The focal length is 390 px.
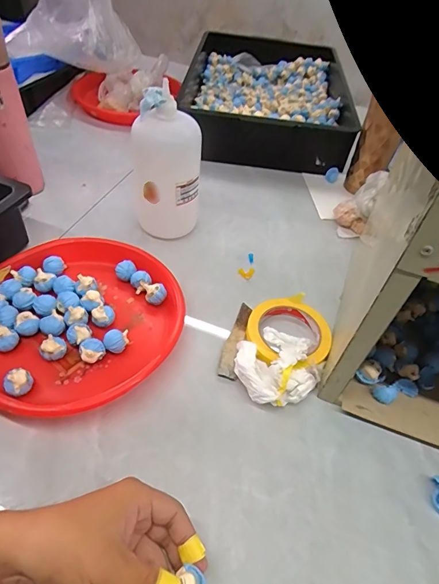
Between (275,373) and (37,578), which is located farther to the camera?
(275,373)

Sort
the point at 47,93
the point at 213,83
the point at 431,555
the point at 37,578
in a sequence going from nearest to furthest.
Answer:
the point at 37,578 < the point at 431,555 < the point at 47,93 < the point at 213,83

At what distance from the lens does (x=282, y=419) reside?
422 mm

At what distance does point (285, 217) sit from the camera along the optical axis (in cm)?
67.2

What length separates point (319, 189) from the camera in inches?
28.95

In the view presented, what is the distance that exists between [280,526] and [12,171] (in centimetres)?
62.2

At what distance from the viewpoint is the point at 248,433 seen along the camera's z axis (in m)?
0.406

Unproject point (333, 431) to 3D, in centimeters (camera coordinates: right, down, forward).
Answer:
(12.3, 15.1, 41.6)

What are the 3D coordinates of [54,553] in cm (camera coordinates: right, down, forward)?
(-11.2, 17.7, 26.2)

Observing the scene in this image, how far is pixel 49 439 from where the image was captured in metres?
0.388

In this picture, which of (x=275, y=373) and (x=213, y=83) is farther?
(x=213, y=83)

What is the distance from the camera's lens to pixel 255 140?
71.3 cm

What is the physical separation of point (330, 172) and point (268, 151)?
130 millimetres

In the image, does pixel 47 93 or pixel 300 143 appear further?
pixel 47 93

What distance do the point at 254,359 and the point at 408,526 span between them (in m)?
0.213

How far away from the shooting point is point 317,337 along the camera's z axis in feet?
1.611

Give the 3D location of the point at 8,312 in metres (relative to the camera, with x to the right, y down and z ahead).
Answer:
(-0.250, 0.024, 0.459)

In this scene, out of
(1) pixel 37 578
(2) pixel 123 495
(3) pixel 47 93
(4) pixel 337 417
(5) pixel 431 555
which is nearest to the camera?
(1) pixel 37 578

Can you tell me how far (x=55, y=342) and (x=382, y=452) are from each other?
14.66 inches

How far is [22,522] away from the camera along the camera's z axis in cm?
27.4

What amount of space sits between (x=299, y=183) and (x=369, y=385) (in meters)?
0.432

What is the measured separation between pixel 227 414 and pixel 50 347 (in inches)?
8.22

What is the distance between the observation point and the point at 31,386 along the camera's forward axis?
1.344 feet
